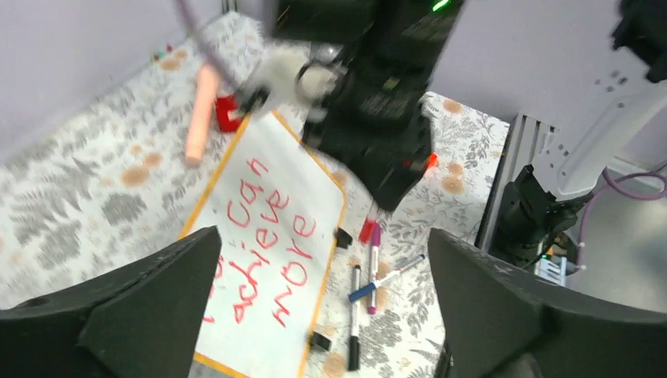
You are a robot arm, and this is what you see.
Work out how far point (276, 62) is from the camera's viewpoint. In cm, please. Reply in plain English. Estimated at 26.6 cm.
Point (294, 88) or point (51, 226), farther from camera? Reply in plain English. Point (51, 226).
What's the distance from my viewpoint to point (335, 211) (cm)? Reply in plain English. Approximately 54.6 cm.
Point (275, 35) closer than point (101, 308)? No.
